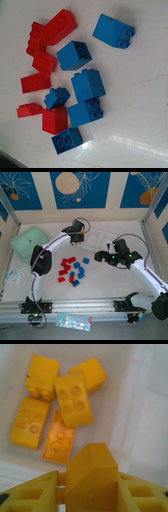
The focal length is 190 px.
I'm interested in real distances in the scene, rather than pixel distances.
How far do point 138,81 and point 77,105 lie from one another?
0.094 m

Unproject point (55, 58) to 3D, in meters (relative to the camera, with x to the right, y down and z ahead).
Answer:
(-0.051, -0.046, 0.344)

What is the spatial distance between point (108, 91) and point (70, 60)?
71mm

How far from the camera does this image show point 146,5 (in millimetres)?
240

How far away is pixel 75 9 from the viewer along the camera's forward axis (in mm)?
316

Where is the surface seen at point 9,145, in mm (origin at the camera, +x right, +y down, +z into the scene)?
(-181, 150, 478)

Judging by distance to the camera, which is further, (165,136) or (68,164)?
(68,164)

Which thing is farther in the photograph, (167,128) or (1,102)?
(1,102)

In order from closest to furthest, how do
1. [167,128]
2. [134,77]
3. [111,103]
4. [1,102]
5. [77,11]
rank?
[167,128] < [134,77] < [111,103] < [77,11] < [1,102]

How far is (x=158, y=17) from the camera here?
0.759 feet

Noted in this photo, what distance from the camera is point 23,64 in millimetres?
419

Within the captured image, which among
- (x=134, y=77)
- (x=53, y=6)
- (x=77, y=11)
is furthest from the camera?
(x=53, y=6)

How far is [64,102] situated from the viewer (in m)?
0.340

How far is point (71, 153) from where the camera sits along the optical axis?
0.343 m

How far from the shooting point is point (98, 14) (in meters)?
0.287

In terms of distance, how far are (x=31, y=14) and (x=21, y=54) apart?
0.290 ft

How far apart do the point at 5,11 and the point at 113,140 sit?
0.379 meters

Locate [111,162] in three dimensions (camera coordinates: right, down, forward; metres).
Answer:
(0.041, 0.118, 0.291)

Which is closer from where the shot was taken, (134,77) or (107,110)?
(134,77)

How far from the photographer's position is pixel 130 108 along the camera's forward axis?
26.4cm

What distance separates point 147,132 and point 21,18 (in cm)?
33.9

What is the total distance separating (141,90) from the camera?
0.829 feet

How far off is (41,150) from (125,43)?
279 millimetres
